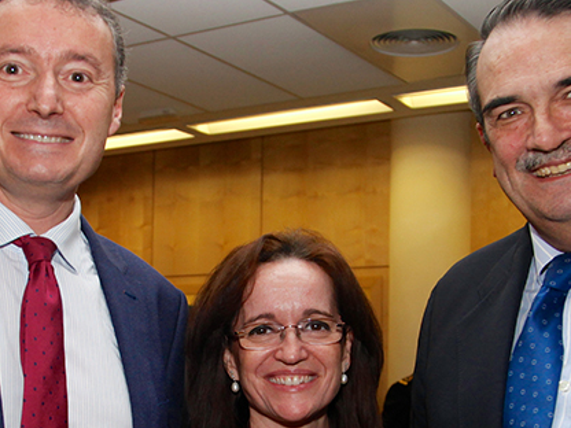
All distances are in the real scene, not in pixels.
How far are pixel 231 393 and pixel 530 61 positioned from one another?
1.13 m

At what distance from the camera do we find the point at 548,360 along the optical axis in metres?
1.60

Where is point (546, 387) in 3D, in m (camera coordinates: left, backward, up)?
(-0.46, -1.58, -0.31)

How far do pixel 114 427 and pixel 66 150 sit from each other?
1.71 feet

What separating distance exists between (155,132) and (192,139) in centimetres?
39

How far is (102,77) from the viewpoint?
1.70 meters

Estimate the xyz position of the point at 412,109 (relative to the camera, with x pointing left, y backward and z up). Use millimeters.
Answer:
(-994, -6929, 822)

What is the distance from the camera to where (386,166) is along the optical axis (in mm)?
7492

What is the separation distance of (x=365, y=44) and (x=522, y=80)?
153 inches

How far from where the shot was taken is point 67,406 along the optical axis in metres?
1.56

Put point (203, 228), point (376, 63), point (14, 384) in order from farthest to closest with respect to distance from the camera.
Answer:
1. point (203, 228)
2. point (376, 63)
3. point (14, 384)

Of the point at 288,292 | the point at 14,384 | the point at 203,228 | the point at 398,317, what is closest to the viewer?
the point at 14,384

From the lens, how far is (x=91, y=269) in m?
1.82

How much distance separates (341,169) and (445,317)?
19.1 ft

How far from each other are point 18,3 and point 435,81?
4808 mm

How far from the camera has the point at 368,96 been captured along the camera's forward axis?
662 cm

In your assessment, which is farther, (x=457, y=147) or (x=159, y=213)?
(x=159, y=213)

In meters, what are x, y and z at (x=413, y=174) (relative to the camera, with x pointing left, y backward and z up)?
(-1.03, -7.10, 0.31)

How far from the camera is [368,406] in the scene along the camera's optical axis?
227cm

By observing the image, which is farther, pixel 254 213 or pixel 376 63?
pixel 254 213

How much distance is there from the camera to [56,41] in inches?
64.3

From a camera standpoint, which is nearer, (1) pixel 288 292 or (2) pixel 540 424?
(2) pixel 540 424

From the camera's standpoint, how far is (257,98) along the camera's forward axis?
671cm
